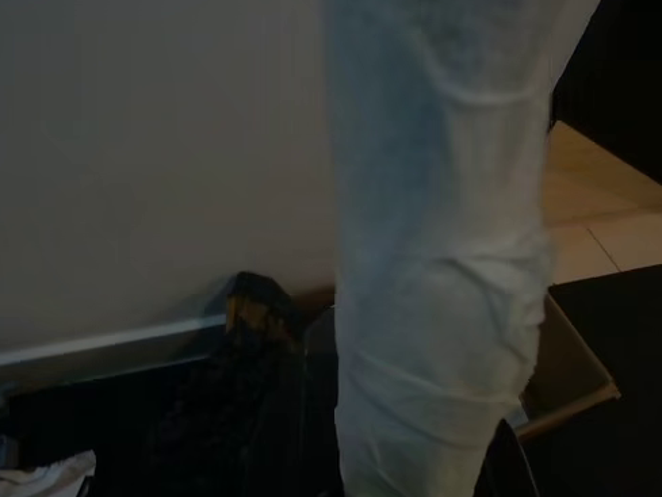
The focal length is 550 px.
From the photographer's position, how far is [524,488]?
0.221ft

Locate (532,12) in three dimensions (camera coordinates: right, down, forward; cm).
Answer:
(1.6, -1.9, 4.5)

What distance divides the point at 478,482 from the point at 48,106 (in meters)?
0.485

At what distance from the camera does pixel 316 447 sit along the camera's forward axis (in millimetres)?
67

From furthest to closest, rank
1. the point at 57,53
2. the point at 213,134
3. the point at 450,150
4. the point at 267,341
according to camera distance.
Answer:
1. the point at 267,341
2. the point at 213,134
3. the point at 57,53
4. the point at 450,150

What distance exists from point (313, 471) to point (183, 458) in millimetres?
628

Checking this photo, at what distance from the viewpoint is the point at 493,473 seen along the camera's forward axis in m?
0.068

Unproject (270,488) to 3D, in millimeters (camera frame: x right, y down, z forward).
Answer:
(-7, 28, 63)

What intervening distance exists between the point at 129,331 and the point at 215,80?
1.245 ft

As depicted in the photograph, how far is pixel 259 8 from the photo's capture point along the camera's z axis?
450 mm

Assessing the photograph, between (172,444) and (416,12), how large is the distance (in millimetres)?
668

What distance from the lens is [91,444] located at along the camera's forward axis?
27.40 inches

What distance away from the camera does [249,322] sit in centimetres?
62.6

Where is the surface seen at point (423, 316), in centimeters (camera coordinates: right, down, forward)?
(0.9, 0.7, 5.5)

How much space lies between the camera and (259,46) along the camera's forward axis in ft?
1.556

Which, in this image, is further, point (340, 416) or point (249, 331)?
point (249, 331)

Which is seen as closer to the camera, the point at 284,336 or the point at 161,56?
the point at 161,56

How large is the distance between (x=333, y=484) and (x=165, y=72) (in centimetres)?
46.0

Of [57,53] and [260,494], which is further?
[57,53]

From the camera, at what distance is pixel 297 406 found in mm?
73

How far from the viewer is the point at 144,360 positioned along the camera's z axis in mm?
758

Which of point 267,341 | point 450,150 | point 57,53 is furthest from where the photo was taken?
point 267,341

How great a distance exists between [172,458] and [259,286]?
0.225 metres
